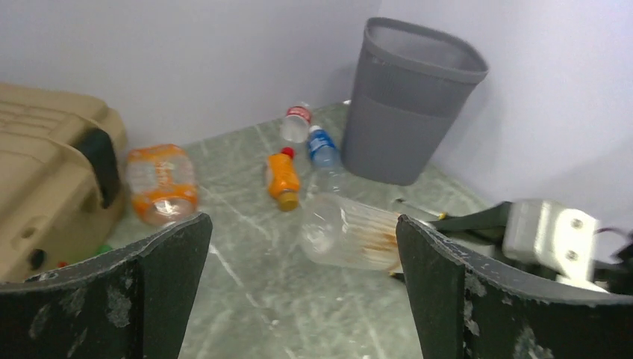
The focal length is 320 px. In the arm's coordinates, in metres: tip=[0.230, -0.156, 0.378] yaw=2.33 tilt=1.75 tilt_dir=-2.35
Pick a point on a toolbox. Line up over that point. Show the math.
Toolbox: pixel (62, 131)
Going straight down, the gripper lands: below the image
Error right in the image ≈ -0.275 m
Error up in the image ≈ 0.224 m
Image right, in the arm's axes = (cos(yaw), sin(yaw)) = (cos(2.33), sin(2.33)) = (-0.688, 0.725)
Image up, in the arm's axes = (-sin(yaw), cos(yaw)) = (-0.725, -0.688)
Move = error right × image right + error up × image up = -0.275 × (-0.688, 0.725) + 0.224 × (-0.725, -0.688) = (0.027, -0.353) m
New position = tip + move = (0.230, -0.156) + (0.027, -0.353) = (0.257, -0.509) m
Length of the move = √(0.027² + (-0.353)²) = 0.354 m
Lined up already (within 0.02 m)? 0.354 ≥ 0.02, so no
